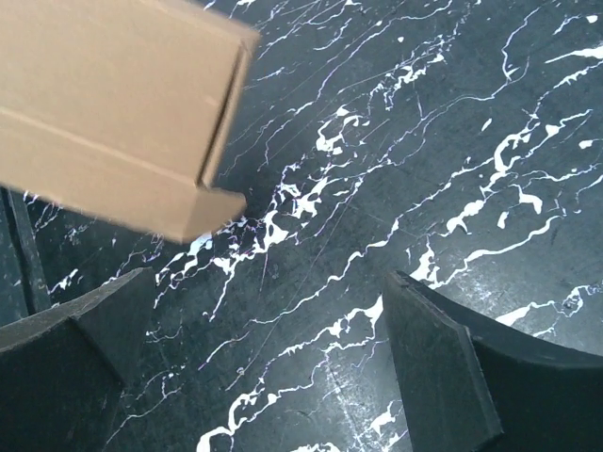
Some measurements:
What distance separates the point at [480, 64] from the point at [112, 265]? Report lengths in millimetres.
The 3D distance between the point at [480, 64] and the point at [112, 265] comes to 358 millimetres.

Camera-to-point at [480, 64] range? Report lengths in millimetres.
The z-distance from the camera to the point at [480, 64] is 300 millimetres.

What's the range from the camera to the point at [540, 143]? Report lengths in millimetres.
The point at [540, 143] has a depth from the camera of 271 millimetres.

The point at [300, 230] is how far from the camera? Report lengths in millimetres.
The z-distance from the camera to the point at [300, 230] is 320 millimetres.

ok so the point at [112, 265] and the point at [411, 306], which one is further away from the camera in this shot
Of the point at [112, 265] and the point at [411, 306], the one sitting further away is the point at [112, 265].

